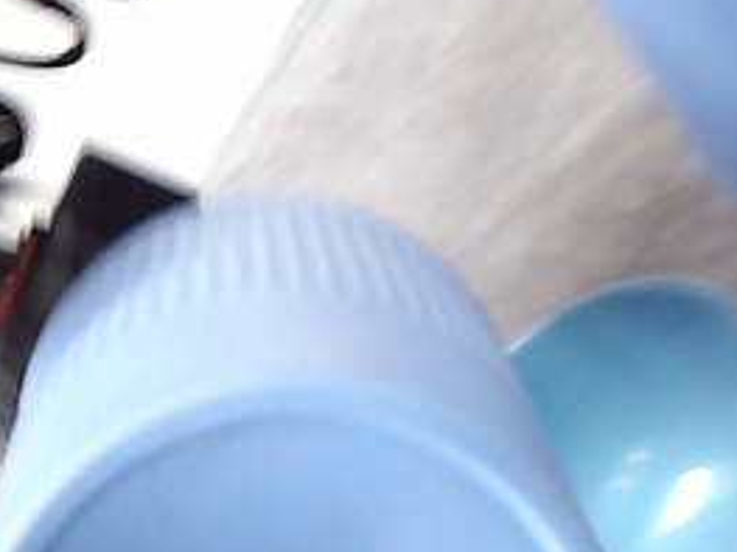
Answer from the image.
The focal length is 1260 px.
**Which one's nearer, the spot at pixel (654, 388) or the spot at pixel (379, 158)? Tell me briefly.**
The spot at pixel (654, 388).

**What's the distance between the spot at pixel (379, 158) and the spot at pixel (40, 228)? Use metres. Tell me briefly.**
The distance is about 0.429 metres.

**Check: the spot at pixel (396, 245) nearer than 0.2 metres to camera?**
Yes

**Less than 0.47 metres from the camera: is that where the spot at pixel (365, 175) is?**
No

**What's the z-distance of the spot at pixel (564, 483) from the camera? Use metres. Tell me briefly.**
Depth: 0.108 metres.

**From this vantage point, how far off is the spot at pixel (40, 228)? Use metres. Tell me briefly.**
0.199 metres, roughly.

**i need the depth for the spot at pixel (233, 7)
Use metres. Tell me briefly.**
That's 0.860 metres.

